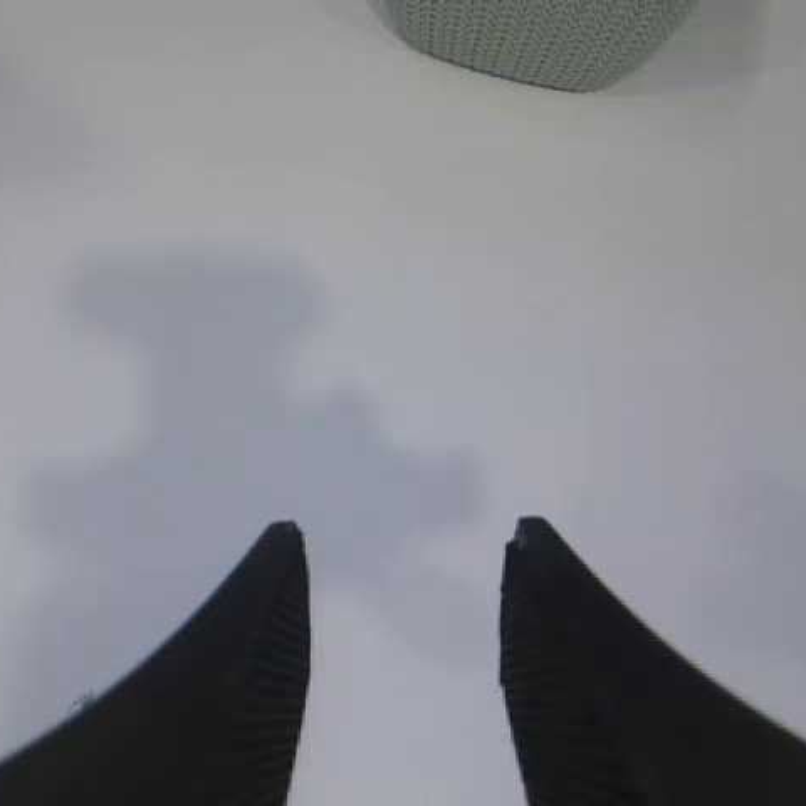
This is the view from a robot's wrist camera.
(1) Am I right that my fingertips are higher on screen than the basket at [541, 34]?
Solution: no
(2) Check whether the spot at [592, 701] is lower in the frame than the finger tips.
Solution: yes
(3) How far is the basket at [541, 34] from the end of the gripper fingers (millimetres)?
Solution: 288
